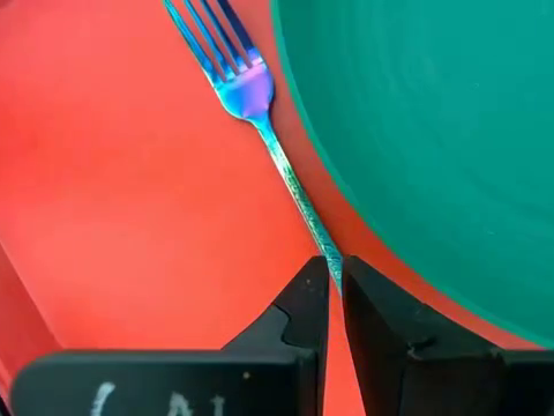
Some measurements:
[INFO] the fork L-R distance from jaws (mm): left by 33
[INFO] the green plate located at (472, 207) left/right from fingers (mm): right by 56
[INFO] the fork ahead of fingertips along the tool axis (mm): 62
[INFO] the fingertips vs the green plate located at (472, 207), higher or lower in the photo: lower
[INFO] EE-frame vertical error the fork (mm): up by 53
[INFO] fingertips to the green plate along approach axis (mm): 37
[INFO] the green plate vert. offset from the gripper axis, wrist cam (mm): up by 9
